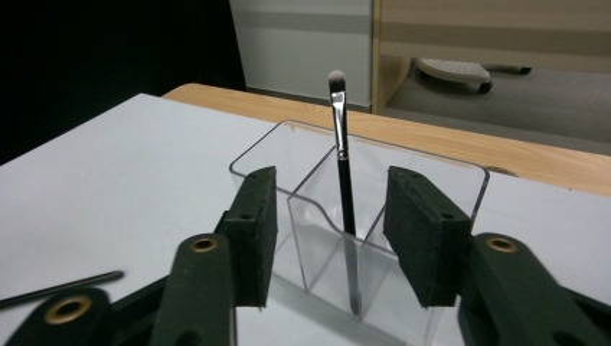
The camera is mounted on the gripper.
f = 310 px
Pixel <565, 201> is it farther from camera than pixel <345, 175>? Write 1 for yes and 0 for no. 1
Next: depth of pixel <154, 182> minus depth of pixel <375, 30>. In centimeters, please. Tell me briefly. Roughly -93.9 centimetres.
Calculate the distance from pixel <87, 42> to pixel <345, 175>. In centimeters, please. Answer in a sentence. I get 131.1 centimetres.
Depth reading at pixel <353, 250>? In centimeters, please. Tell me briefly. 15.8 centimetres.
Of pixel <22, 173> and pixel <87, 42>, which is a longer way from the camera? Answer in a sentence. The farther one is pixel <87, 42>.
